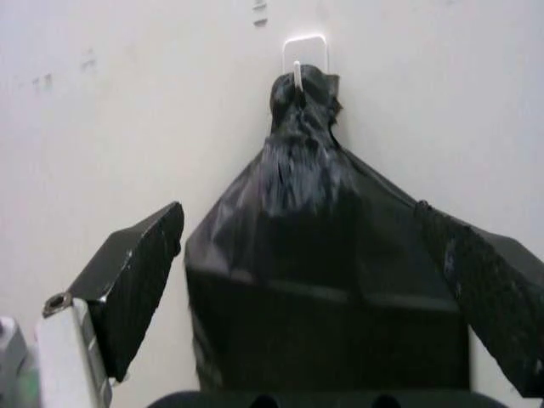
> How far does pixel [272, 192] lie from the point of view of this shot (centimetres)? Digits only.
30.1
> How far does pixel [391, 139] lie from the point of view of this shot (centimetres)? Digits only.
30.5
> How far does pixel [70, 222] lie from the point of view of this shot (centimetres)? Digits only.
49.8
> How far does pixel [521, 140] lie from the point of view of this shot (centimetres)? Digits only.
26.6
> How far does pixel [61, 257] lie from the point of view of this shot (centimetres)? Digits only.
51.8
